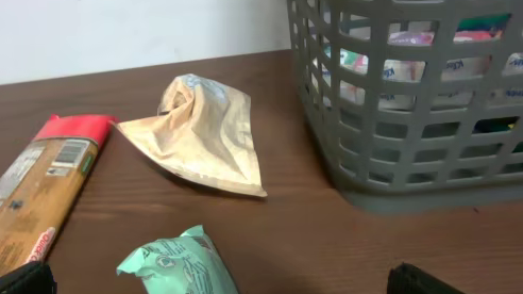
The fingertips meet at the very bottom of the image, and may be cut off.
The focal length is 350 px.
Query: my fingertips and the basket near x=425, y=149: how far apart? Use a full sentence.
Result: The Euclidean distance from the gripper fingertips to the basket near x=425, y=149 is 8.3 in.
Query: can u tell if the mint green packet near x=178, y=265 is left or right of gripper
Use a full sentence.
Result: Relative to the gripper, the mint green packet near x=178, y=265 is on the left.
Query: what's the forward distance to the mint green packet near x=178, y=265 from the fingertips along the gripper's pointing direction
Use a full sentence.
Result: Ignoring sideways offset, the mint green packet near x=178, y=265 is ahead of the fingertips along the gripper's pointing direction by 4.2 in.
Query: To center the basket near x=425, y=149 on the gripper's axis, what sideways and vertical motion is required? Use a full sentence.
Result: The in-plane displacement from the gripper axis to the basket near x=425, y=149 amounts to 5.8 in right and 1.1 in down.
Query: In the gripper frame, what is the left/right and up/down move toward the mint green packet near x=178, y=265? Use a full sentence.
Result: To center the mint green packet near x=178, y=265 on the tool axis, the gripper moves 1.1 in left and 3.7 in down.
